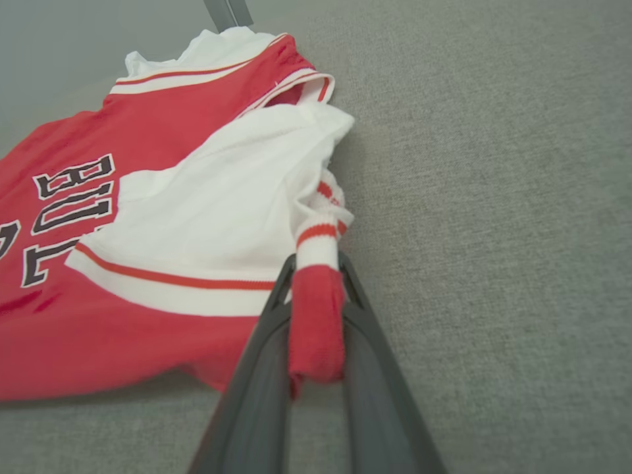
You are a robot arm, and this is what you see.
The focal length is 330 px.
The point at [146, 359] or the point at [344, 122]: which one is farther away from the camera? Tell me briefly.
The point at [344, 122], it's more distant.
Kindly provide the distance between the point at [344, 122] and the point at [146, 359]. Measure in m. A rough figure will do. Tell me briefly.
I'd say 0.13 m.
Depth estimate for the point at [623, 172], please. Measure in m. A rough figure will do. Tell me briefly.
Depth: 0.13 m.
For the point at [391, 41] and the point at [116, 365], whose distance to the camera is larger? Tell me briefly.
The point at [391, 41] lies farther out.
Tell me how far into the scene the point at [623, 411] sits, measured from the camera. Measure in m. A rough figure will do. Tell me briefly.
0.09 m, roughly.
